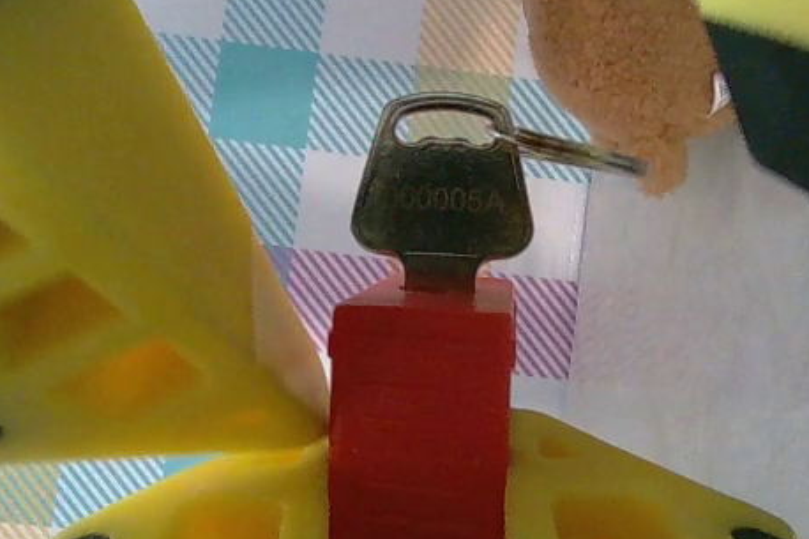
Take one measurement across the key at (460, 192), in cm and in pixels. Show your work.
True span ≈ 2.2 cm
Edges: (359, 192), (525, 192)
Span in the image = 525 − 359 = 166 px
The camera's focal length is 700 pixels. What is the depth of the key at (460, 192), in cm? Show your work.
Depth = focal length × true span / span in the image = 700 × 2.2 / 166 = 9.3 cm
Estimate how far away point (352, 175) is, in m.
0.62
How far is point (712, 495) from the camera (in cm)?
6.8
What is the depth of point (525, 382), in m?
0.61
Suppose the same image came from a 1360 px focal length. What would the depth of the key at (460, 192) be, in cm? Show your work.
Depth = focal length × true span / span in the image = 1360 × 2.2 / 166 = 18.0 cm
